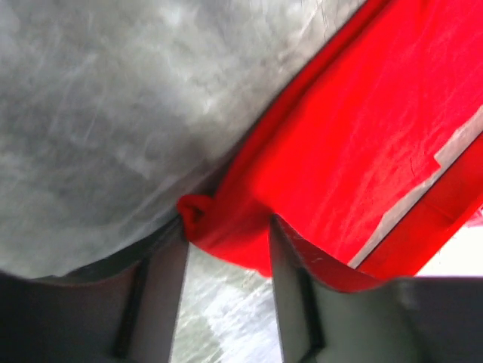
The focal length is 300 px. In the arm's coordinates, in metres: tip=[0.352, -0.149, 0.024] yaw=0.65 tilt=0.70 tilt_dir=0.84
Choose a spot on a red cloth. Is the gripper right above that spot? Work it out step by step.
Red cloth: pixel (351, 136)
Where the gripper would land: (228, 218)
Error right in the image ~ 0.092 m
Error up in the image ~ 0.012 m
Image right, in the arm's axes = (cos(yaw), sin(yaw)) = (cos(0.65), sin(0.65)) = (0.796, 0.605)
Image up, in the arm's axes = (-sin(yaw), cos(yaw)) = (-0.605, 0.796)
Move = error right * image right + error up * image up = 0.092 * (0.796, 0.605) + 0.012 * (-0.605, 0.796) = (0.066, 0.065) m
New position = tip + move = (0.352, -0.149) + (0.066, 0.065) = (0.418, -0.084) m
Distance to move = sqrt(0.066**2 + 0.065**2) = 0.093 m
Lined up (within 0.02 m)? 0.093 >= 0.02, so no
